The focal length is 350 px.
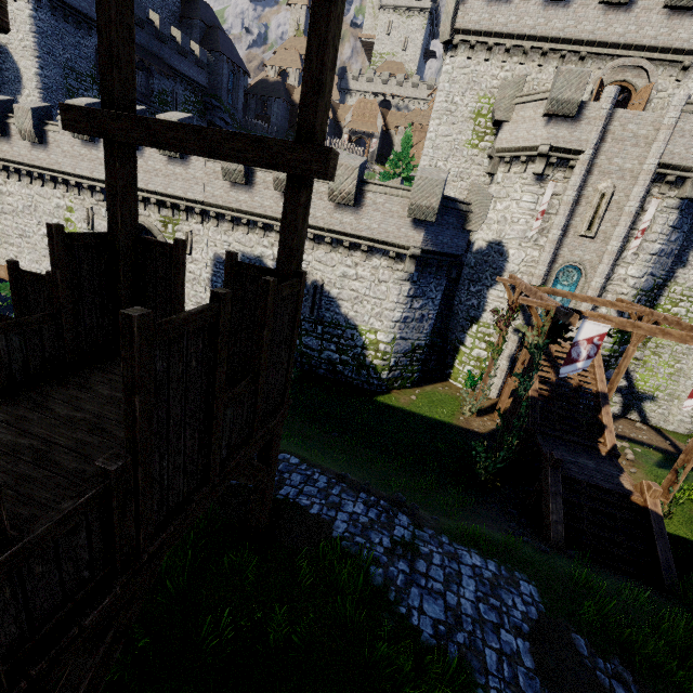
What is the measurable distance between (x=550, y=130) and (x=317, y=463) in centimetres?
1967

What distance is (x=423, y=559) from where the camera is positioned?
23.5 feet

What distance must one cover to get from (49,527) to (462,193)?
25.4 meters

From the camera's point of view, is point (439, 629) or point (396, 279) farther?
point (396, 279)

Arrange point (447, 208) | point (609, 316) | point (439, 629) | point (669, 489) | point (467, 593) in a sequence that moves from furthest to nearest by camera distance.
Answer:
1. point (447, 208)
2. point (669, 489)
3. point (609, 316)
4. point (467, 593)
5. point (439, 629)

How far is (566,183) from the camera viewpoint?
60.3ft

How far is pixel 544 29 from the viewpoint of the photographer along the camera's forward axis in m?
19.1

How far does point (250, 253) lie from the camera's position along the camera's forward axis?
20.1m

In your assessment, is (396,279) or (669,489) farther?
(396,279)

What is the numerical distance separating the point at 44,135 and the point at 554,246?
100 ft

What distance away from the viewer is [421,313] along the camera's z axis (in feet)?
64.5

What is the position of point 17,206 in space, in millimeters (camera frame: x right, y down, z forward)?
(-22555, -9624, 23781)

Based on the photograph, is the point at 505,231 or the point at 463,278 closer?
the point at 505,231

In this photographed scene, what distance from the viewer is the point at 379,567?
259 inches

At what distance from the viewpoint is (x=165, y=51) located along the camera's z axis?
3628cm

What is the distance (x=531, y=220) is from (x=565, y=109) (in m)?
5.12

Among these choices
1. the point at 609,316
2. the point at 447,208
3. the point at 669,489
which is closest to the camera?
the point at 609,316

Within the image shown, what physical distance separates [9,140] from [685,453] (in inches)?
1502

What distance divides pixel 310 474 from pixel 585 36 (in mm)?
26261

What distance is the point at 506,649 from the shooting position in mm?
5887

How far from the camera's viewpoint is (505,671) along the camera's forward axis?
5535 millimetres

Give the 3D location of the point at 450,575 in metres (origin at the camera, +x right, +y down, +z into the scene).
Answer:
(2.10, 4.61, 6.98)

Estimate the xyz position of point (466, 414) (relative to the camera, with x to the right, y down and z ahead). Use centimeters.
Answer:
(676, 382, 1958)
